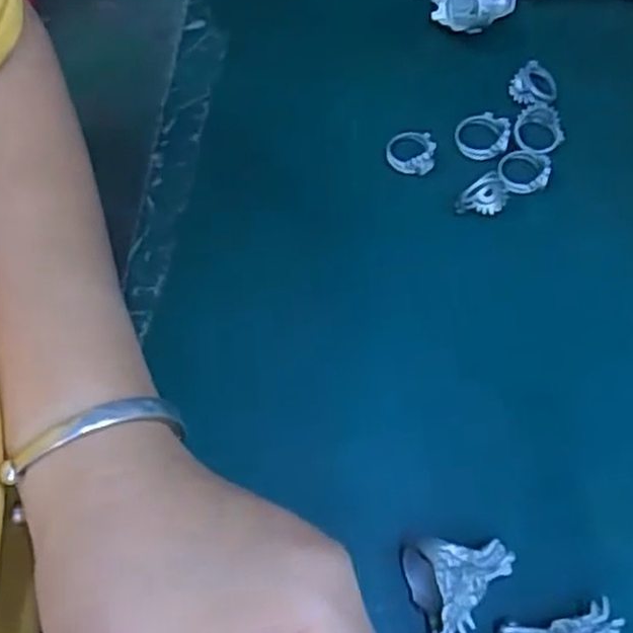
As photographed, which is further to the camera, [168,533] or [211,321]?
[211,321]

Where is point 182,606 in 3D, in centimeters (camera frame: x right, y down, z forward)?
(-3.0, 6.5, 17.5)

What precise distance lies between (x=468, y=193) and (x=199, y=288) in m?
0.122

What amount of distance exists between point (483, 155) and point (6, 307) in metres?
0.214

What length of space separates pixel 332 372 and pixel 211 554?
139 mm

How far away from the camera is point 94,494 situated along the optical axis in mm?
187

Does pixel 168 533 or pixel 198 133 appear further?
pixel 198 133

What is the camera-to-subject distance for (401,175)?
1.105 ft

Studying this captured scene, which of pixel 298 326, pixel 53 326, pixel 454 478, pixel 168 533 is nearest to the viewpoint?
pixel 168 533

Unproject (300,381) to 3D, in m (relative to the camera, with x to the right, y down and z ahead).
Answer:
(-0.007, 0.026, 0.309)

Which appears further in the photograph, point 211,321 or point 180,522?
point 211,321

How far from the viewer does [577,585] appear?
270mm

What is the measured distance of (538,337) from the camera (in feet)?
1.016

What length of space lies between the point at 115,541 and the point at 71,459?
26 mm

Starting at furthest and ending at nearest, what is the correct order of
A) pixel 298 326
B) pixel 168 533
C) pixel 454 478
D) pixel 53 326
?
pixel 298 326
pixel 454 478
pixel 53 326
pixel 168 533

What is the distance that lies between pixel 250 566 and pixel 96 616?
36 millimetres

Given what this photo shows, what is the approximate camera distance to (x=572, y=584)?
270mm

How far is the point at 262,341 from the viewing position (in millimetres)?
315

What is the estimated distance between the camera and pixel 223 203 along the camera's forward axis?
1.096 ft

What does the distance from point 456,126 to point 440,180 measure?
0.028m

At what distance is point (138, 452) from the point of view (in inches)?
7.73

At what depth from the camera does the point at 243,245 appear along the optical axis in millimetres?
328

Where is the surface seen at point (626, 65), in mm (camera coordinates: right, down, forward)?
(148, -120, 360)
